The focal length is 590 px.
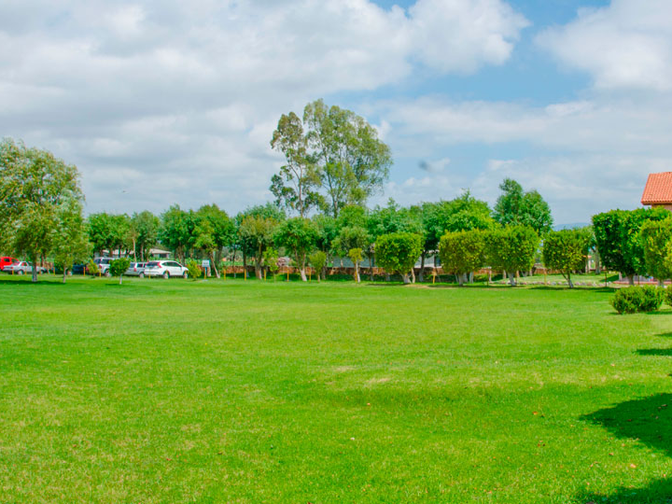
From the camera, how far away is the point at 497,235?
47863mm

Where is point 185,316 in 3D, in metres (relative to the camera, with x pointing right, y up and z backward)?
(-5.68, -2.45, -22.42)

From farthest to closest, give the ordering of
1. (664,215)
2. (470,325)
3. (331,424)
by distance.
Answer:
(664,215) → (470,325) → (331,424)

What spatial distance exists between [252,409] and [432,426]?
8.78 ft

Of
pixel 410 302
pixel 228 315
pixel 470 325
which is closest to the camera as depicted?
pixel 470 325

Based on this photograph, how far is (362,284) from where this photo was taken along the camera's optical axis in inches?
2256

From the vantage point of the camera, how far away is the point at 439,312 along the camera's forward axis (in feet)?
80.2

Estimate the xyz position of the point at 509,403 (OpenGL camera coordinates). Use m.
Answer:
(2.54, -2.23, -8.59)

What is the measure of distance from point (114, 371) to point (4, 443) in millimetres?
4363

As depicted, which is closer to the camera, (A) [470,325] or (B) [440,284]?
(A) [470,325]

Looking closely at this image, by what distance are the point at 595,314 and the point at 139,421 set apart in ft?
63.0

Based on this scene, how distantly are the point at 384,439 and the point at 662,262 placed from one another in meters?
24.0

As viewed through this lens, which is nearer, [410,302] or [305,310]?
[305,310]

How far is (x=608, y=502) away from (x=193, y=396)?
6.44 meters

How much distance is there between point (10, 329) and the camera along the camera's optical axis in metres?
17.4

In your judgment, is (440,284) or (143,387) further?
(440,284)

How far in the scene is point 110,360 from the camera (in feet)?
41.1

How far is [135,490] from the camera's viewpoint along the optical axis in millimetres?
5629

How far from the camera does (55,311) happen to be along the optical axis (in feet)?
78.5

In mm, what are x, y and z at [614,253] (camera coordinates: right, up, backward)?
(19544, -96, -40853)

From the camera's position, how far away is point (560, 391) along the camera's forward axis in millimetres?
9154

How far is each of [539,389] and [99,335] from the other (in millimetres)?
12103

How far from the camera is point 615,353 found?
41.4 ft
